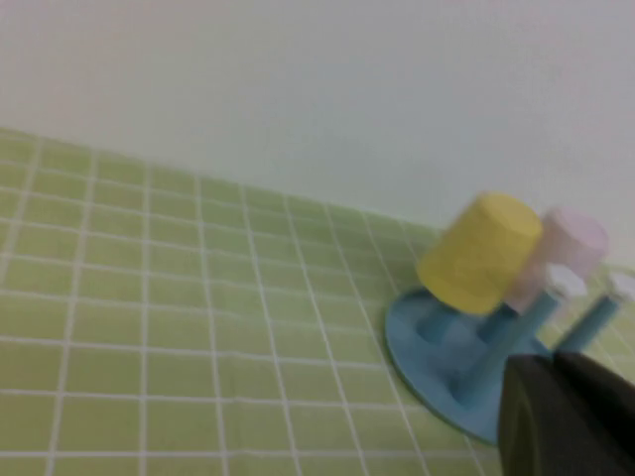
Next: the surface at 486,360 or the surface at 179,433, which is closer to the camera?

The surface at 179,433 is closest.

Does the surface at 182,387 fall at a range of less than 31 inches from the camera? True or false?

true

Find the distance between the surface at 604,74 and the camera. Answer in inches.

Estimated at 25.2 inches.

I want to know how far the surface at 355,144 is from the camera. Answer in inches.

Estimated at 24.8 inches.

